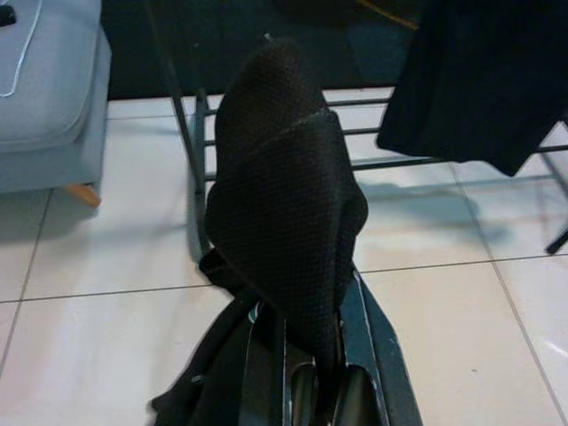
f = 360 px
what depth is the spot at (549,186) at
In inches, please.
Answer: 39.4 in.
Find which of the spot at (50,122) and the spot at (120,280) lies farther from the camera.
Answer: The spot at (120,280).
how far away is the spot at (104,269) from the camera in this shot
In inches, please.
Answer: 31.0 in.
Which is nearer to us in this shot, the spot at (442,279) or the spot at (5,370)?
Answer: The spot at (5,370).
Give an estimate of the distance between the spot at (5,370) and the spot at (120,280). In inches, please.
Answer: 9.8 in.
Find the depth of the spot at (348,328). In inches, please.
Answer: 2.8 in.
